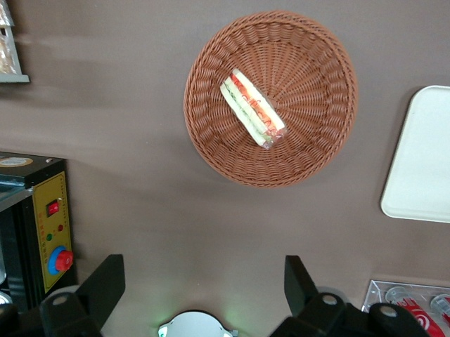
the reddish-brown basket at (x=292, y=59) width (real)	290 mm.
camera range to the reddish-brown basket at (x=292, y=59)	478 mm.
